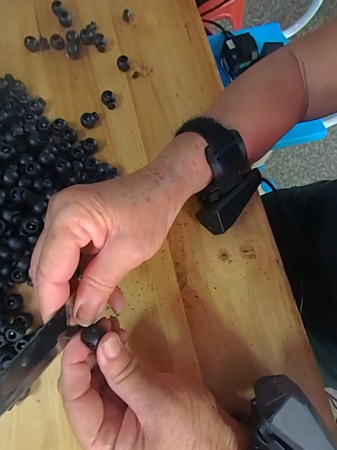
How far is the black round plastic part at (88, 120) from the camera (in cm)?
29.8
